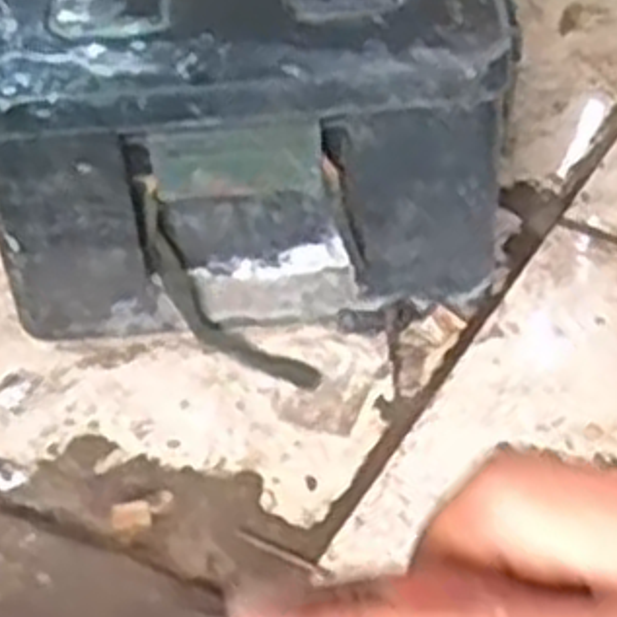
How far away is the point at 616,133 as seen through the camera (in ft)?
3.600

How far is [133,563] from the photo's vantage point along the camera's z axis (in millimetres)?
818

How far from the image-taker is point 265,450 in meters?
0.901

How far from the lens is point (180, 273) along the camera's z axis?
94.4 centimetres

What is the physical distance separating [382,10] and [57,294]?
0.293 meters

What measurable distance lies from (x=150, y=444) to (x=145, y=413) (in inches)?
1.02

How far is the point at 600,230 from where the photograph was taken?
3.338 ft

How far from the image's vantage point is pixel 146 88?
815 millimetres

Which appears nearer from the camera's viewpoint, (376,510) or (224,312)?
(376,510)

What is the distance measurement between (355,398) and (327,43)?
243mm

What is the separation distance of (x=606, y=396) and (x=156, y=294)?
1.061 feet

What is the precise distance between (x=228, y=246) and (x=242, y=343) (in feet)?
0.239

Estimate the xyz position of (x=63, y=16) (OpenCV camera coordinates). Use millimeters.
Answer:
(-155, -184, 856)

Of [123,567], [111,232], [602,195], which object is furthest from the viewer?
[602,195]

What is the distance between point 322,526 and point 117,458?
0.149 meters

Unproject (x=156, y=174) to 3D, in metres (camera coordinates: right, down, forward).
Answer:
(-0.099, -0.087, 0.870)

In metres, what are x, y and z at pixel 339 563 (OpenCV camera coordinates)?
(0.020, 0.163, 0.839)

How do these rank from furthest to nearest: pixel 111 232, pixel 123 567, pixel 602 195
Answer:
pixel 602 195 → pixel 111 232 → pixel 123 567

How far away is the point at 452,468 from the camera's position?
878 mm

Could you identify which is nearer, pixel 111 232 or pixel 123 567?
pixel 123 567

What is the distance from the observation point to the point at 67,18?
85.5 centimetres

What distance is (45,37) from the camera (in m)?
0.844
